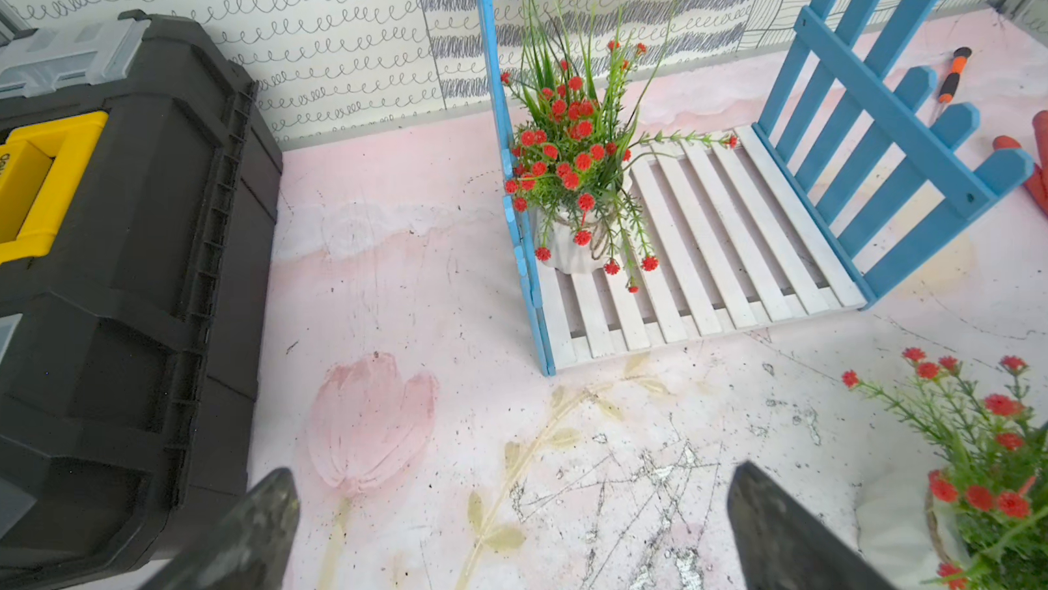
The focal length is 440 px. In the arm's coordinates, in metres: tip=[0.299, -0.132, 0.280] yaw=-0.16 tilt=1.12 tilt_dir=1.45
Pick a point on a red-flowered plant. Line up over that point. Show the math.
Red-flowered plant: pixel (580, 141)
Going straight down, the gripper lands at: (542, 568)
Error right in the image: about 0.035 m
Error up in the image: about 0.193 m
Image right, in the arm's axes = (cos(yaw), sin(yaw)) = (cos(-0.16), sin(-0.16)) = (0.987, -0.159)
Image up, in the arm's axes = (-sin(yaw), cos(yaw)) = (0.159, 0.987)
Move = error right * image right + error up * image up = 0.035 * (0.987, -0.159) + 0.193 * (0.159, 0.987) = (0.065, 0.185) m
New position = tip + move = (0.299, -0.132) + (0.065, 0.185) = (0.364, 0.053) m
Length of the move = sqrt(0.065^2 + 0.185^2) = 0.196 m
Lined up before moving (within 0.02 m)? 0.196 >= 0.02, so no
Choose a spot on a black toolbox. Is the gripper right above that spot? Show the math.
Black toolbox: pixel (103, 442)
Going straight down, the gripper lands at: (542, 568)
Error right in the image: about -0.220 m
Error up in the image: about 0.043 m
Image right, in the arm's axes = (cos(yaw), sin(yaw)) = (cos(-0.16), sin(-0.16)) = (0.987, -0.159)
Image up, in the arm's axes = (-sin(yaw), cos(yaw)) = (0.159, 0.987)
Move = error right * image right + error up * image up = -0.220 * (0.987, -0.159) + 0.043 * (0.159, 0.987) = (-0.210, 0.077) m
New position = tip + move = (0.299, -0.132) + (-0.210, 0.077) = (0.089, -0.055) m
Length of the move = sqrt((-0.210)^2 + 0.077^2) = 0.224 m
Lined up (within 0.02 m)? 0.224 >= 0.02, so no
